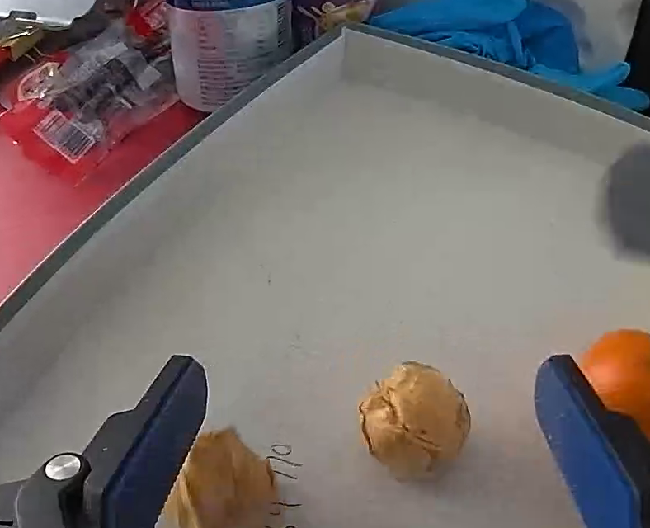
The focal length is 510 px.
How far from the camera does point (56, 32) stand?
0.28m

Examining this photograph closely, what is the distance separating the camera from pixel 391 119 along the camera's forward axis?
24.4 centimetres

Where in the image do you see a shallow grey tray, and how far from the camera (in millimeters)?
(300, 195), 205 millimeters

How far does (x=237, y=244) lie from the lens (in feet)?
0.61

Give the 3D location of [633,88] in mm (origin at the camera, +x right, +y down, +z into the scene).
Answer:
(174, -98, 236)

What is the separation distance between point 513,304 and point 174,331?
11.6 cm

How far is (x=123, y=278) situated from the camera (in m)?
0.17

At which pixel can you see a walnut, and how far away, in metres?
(413, 431), 0.117 metres

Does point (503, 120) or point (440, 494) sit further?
point (503, 120)

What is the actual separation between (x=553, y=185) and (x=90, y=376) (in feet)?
0.68

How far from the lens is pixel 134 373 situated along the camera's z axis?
0.491 ft

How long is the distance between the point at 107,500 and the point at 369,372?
0.10 meters

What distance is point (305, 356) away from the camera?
0.16m

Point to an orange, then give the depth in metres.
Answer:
[634, 381], 0.115 metres

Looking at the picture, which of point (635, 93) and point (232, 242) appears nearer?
point (232, 242)

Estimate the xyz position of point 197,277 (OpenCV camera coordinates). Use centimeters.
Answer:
(-4.5, 0.5, 17.6)

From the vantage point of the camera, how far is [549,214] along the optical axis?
7.93 inches

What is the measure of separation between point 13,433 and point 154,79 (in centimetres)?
19.8

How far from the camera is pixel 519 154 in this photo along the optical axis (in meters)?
0.23

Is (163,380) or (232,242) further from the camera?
(232,242)
